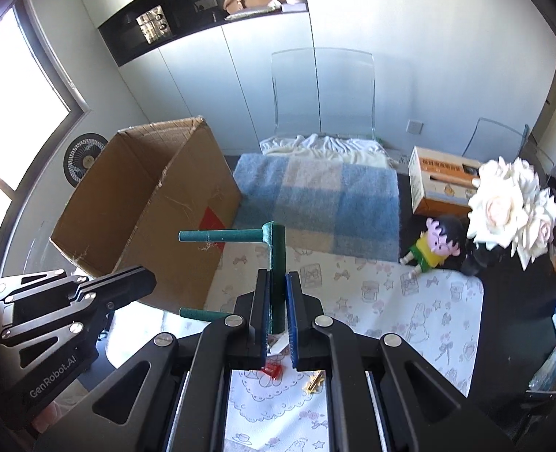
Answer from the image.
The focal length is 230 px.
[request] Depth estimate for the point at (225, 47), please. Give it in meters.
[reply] 0.854m
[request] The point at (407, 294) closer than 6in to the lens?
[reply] nope
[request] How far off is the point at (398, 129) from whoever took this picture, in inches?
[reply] 42.4in
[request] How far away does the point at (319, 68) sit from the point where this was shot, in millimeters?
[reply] 891mm
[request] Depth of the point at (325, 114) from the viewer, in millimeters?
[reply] 1140mm
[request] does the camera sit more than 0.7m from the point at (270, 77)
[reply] yep
